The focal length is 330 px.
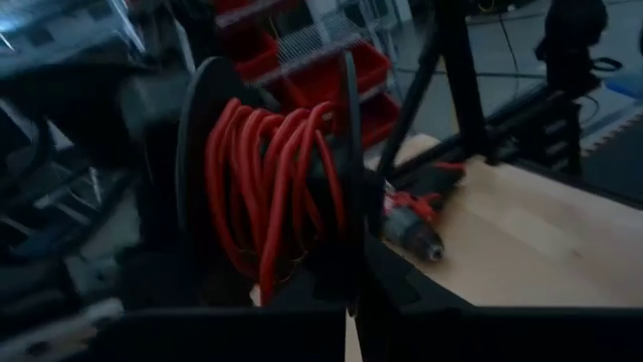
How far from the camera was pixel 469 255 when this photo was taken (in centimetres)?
40.7

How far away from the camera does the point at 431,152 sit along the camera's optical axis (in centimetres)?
61.9

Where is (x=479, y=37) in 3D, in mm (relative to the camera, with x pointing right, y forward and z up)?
(1956, 4045, 1831)

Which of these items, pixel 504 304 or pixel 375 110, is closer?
pixel 504 304

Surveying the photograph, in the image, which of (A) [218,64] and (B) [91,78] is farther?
(B) [91,78]

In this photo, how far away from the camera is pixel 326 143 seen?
10.1cm

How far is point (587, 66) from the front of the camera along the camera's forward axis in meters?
0.60

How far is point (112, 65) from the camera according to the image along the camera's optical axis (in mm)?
171

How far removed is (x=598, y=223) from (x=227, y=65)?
441 mm

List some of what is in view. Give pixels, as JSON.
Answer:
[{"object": "red wire", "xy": [272, 191]}]

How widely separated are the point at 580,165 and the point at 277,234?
0.78 metres

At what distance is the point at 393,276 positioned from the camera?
70 millimetres

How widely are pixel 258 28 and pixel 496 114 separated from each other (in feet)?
4.86

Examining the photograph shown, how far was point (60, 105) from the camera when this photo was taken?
0.17 metres

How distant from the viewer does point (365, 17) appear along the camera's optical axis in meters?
2.23

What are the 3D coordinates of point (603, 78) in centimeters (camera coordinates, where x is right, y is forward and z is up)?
(54.6, 62.9, 20.5)

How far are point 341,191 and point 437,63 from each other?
496mm
